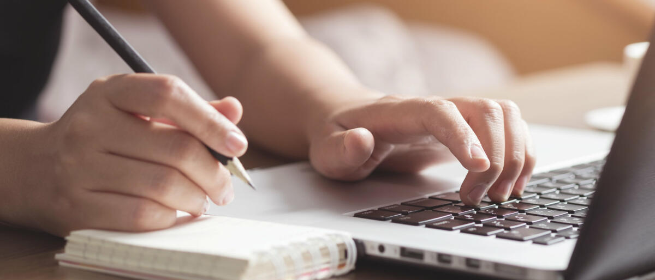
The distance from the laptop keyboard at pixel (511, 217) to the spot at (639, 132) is 15.8 centimetres.
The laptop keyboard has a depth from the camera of 71.9 centimetres.
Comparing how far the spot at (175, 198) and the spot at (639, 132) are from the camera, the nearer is the spot at (639, 132).
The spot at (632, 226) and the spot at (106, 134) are 35.3 centimetres apart.
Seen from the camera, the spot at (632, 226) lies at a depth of 60.0 centimetres.
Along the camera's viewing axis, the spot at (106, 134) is 66.9 centimetres out.
